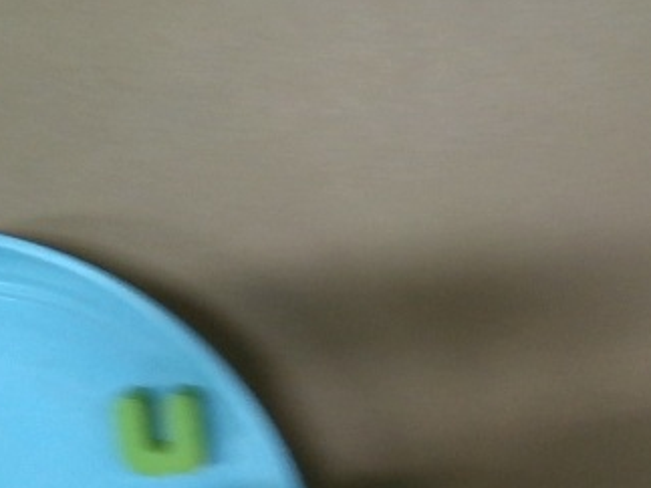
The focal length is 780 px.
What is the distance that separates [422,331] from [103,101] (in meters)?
0.107

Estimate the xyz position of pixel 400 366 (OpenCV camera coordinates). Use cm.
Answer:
(2.1, 3.4, 21.9)

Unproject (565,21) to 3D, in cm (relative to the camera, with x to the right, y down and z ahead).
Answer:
(6.4, -6.0, 20.6)

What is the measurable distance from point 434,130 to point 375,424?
8.4 centimetres

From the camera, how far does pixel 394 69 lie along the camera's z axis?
213mm

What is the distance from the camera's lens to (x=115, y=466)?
0.226m

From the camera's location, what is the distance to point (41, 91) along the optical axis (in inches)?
8.87

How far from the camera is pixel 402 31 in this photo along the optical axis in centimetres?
21.2

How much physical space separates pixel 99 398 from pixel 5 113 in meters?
0.082

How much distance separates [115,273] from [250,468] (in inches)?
2.60

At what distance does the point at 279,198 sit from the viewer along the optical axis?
219 millimetres

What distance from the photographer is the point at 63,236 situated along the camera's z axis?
22.8 centimetres

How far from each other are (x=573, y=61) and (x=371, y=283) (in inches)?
3.21

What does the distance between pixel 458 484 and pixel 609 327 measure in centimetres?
6.3

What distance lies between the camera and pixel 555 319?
21.2 centimetres

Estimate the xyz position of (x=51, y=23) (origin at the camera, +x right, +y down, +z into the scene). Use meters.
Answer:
(-0.072, -0.059, 0.223)

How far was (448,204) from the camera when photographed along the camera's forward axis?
0.214 meters

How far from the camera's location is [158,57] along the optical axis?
0.221m
